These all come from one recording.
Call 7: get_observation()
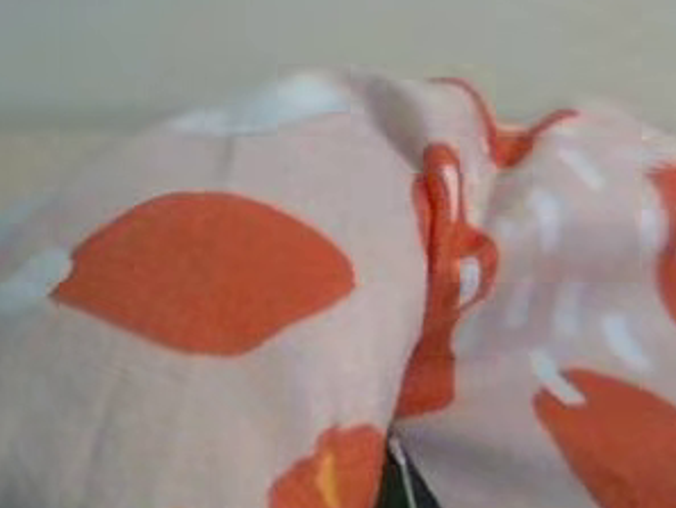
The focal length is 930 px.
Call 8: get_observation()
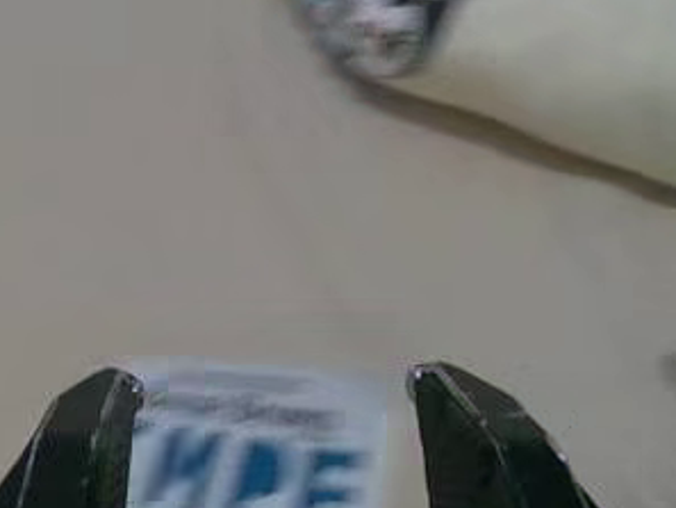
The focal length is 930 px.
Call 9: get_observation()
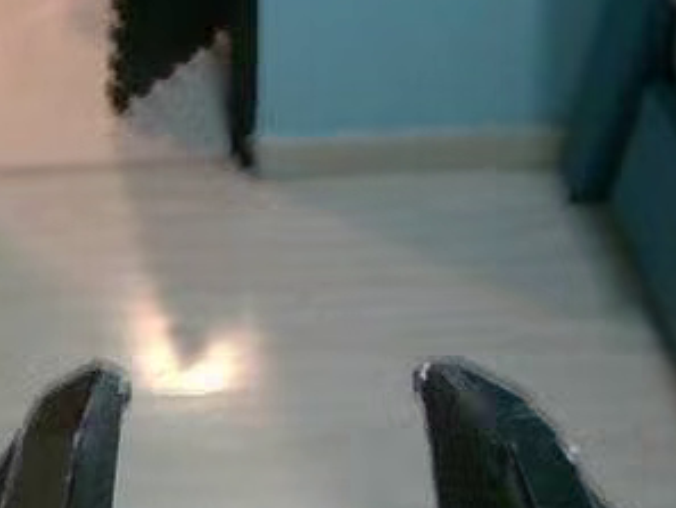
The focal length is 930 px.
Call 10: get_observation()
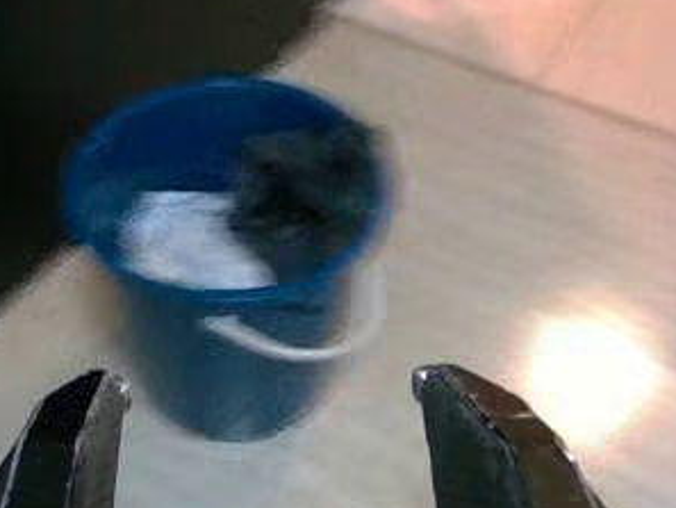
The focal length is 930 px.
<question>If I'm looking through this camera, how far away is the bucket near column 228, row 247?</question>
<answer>894 mm</answer>
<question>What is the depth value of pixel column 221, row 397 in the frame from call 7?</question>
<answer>68 mm</answer>
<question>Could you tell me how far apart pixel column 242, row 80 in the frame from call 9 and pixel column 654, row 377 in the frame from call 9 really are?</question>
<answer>597 mm</answer>
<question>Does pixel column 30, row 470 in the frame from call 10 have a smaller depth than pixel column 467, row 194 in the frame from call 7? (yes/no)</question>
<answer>yes</answer>
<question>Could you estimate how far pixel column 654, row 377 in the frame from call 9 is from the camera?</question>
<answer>1092 mm</answer>
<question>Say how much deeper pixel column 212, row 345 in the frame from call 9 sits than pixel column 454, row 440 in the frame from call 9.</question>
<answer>956 mm</answer>
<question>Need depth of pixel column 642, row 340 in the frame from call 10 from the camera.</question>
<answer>1053 mm</answer>
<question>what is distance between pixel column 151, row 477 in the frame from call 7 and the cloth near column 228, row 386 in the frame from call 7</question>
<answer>9 mm</answer>
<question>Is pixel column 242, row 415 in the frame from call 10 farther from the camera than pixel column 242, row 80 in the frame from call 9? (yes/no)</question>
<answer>no</answer>
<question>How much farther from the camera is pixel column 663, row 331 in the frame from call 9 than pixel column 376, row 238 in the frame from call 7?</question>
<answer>1049 mm</answer>
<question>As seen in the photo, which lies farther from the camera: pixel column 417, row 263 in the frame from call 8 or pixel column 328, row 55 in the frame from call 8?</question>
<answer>pixel column 328, row 55 in the frame from call 8</answer>
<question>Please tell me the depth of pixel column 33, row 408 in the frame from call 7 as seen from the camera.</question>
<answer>67 mm</answer>
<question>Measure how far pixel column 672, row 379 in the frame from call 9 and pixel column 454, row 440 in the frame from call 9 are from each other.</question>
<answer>1057 mm</answer>
